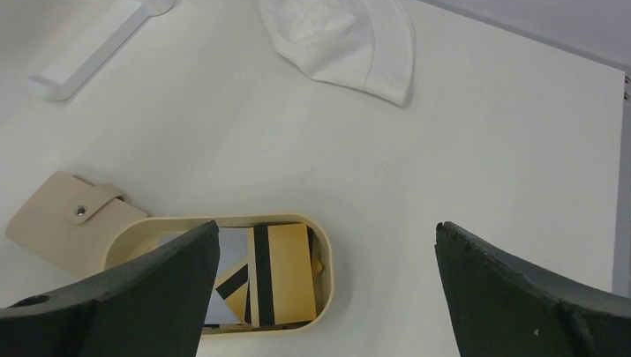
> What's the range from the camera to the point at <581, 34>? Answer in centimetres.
about 50.0 cm
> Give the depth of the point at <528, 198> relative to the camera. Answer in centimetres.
about 40.3 cm
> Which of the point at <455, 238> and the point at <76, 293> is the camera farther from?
the point at <455, 238>
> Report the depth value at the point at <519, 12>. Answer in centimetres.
about 51.0 cm
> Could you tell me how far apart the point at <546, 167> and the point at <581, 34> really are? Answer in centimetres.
about 22.1 cm
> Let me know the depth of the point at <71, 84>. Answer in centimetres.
about 42.0 cm
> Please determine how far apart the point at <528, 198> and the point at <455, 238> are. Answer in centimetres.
about 33.4 cm
